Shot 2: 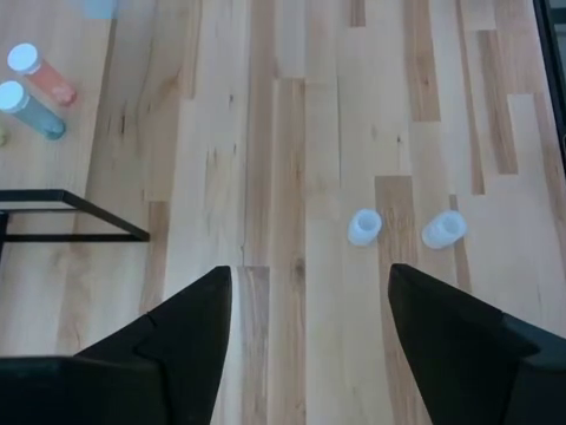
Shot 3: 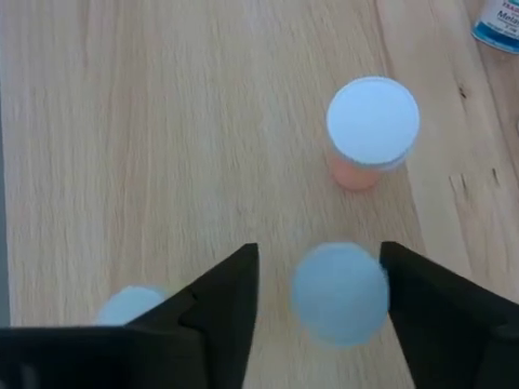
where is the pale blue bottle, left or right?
right
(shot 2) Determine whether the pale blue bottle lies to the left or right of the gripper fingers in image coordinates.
left
